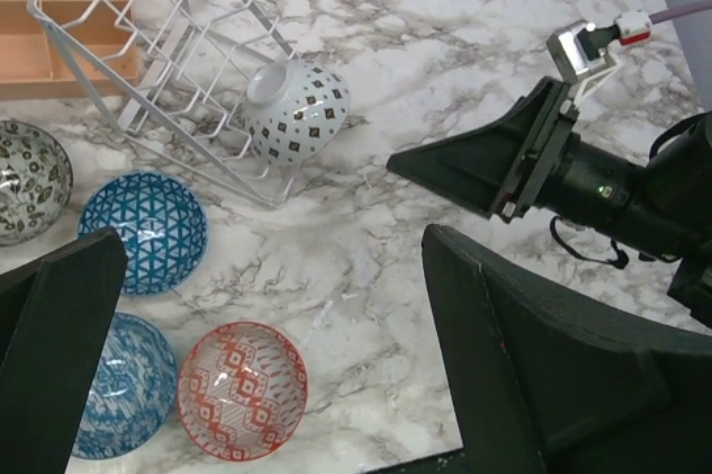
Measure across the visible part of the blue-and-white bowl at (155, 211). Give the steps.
True size ≈ 11.6 cm
Opposite edges: (110, 182), (187, 277)
Size in pixels = √((187 - 110)² + (277 - 182)²) = 122 px
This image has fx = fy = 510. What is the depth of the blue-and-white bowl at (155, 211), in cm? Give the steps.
Distance = focal length × true size / size in pixels = 510 × 11.6 / 122 = 48.5 cm
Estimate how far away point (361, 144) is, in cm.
61.9
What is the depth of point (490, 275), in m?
0.102
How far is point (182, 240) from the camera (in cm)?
51.6
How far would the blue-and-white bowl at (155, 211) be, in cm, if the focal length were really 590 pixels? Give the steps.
Distance = focal length × true size / size in pixels = 590 × 11.6 / 122 = 56.1 cm
